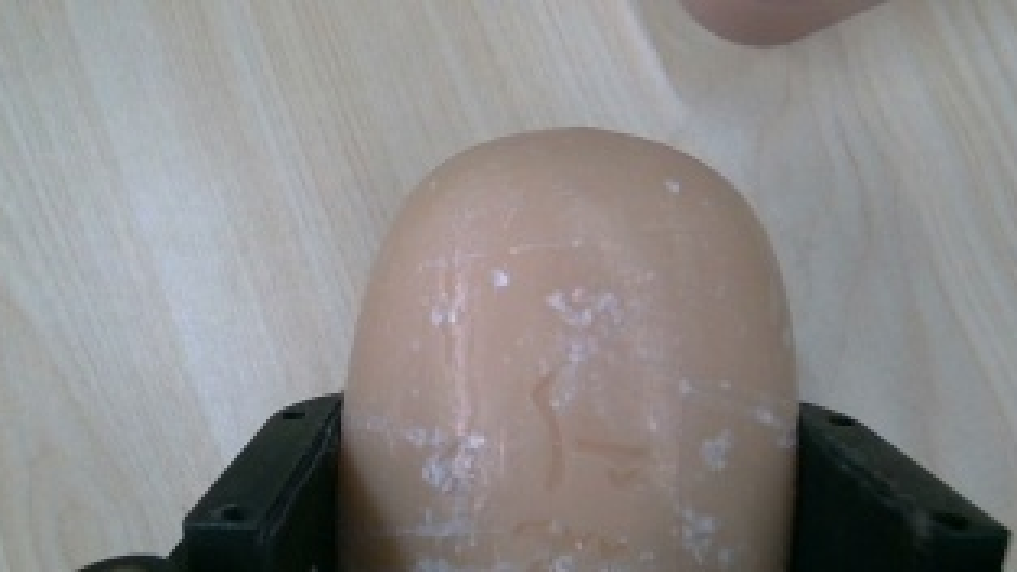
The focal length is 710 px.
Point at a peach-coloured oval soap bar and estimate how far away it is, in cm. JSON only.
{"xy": [570, 398], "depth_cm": 7.3}
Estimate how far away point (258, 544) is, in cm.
6.5
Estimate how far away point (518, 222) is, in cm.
7.6
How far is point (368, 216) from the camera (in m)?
0.158
